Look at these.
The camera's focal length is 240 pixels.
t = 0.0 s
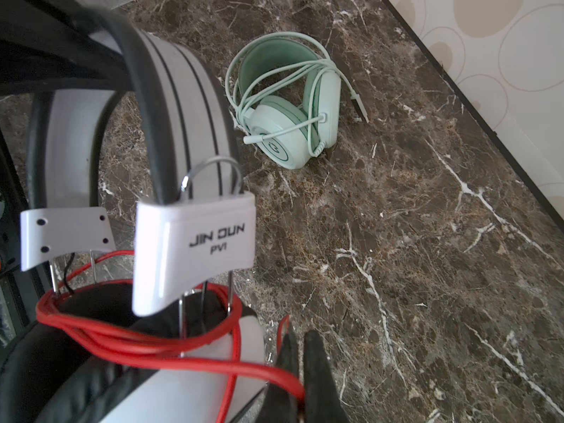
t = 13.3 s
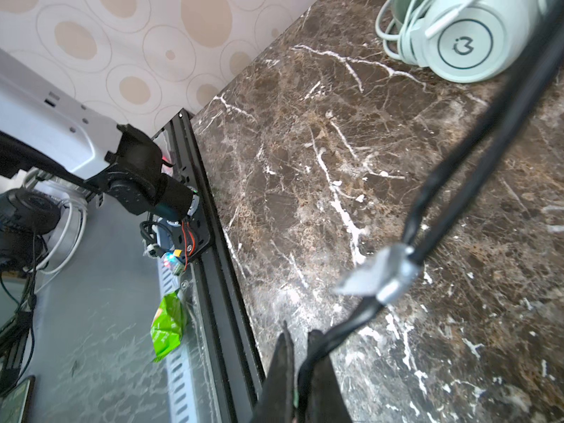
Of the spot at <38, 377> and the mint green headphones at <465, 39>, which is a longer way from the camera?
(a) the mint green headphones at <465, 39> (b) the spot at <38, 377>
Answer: b
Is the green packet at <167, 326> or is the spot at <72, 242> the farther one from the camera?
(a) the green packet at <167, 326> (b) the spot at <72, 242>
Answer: b
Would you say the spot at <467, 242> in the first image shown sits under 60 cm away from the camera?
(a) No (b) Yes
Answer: b
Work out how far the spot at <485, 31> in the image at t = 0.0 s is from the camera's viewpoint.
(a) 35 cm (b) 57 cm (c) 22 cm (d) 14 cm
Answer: a
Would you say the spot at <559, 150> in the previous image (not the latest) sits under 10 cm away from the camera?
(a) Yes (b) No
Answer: b
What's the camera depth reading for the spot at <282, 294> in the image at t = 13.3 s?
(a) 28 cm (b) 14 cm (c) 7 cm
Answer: a
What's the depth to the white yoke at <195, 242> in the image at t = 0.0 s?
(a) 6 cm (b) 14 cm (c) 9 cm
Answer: c
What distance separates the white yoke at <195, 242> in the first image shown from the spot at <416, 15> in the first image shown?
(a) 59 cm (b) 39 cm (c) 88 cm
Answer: a
